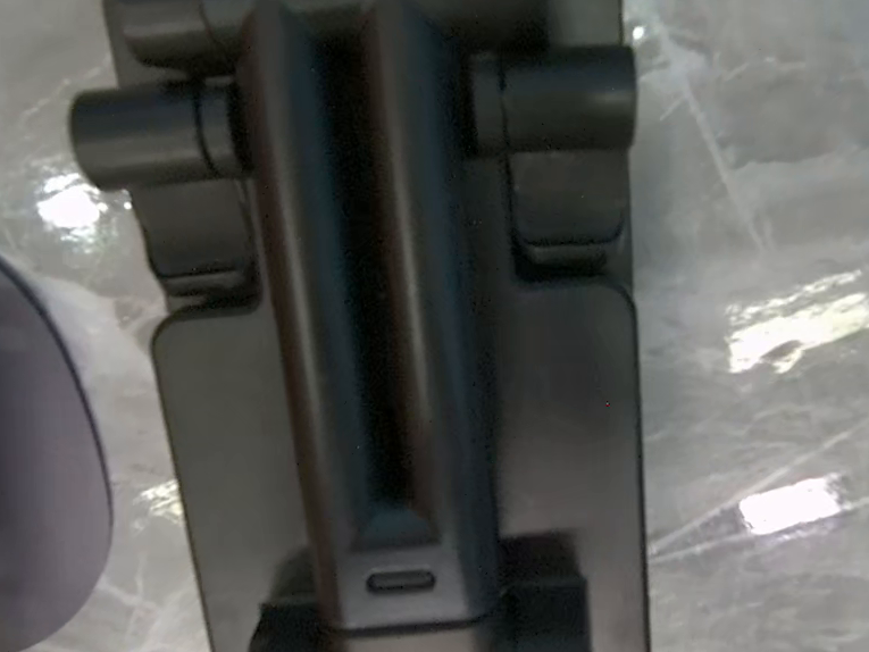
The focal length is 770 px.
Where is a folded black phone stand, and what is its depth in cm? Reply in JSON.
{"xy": [393, 310], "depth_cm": 10.2}
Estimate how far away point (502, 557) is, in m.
0.12
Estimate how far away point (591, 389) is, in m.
0.11
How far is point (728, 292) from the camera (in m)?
0.13
